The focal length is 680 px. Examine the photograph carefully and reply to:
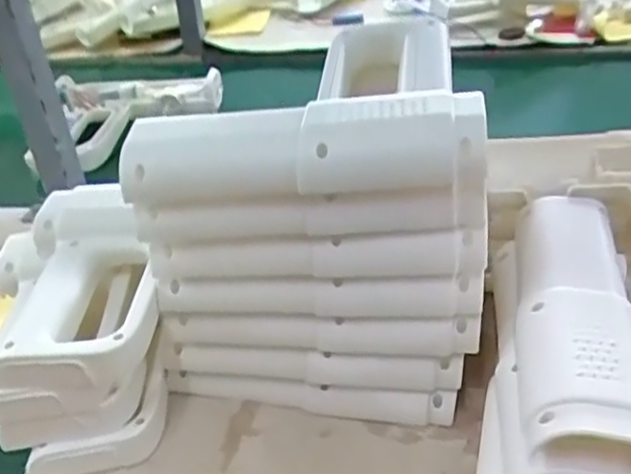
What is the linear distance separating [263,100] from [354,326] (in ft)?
2.09

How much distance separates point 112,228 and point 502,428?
0.933 feet

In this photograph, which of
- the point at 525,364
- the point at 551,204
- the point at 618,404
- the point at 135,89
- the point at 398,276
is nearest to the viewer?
the point at 618,404

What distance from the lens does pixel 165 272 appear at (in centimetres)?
42.2

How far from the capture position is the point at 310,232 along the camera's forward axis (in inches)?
15.44

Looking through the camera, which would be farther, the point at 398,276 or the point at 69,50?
the point at 69,50

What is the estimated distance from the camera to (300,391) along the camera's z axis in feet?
1.53

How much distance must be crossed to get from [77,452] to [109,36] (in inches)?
29.75

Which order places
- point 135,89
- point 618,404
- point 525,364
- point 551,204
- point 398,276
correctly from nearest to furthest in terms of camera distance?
point 618,404 → point 525,364 → point 398,276 → point 551,204 → point 135,89

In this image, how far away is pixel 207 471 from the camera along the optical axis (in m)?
0.44

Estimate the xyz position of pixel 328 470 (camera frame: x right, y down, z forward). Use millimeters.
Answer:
(9, 150, 434)

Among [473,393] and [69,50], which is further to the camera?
[69,50]

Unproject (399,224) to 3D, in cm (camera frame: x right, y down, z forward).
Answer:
(4.7, -0.7, 38.2)

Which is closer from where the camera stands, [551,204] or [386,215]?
[386,215]

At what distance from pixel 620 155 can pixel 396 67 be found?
0.572 ft

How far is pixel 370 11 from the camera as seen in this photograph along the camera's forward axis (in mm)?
1074

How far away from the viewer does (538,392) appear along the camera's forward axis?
0.34 metres

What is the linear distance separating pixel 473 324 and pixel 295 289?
0.11 meters

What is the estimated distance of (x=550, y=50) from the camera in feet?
2.91

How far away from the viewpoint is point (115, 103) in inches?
33.97

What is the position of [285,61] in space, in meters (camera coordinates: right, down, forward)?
(-0.040, -0.238, 0.924)

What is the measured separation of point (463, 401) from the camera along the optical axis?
47.2 centimetres

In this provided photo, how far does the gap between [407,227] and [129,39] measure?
781 millimetres
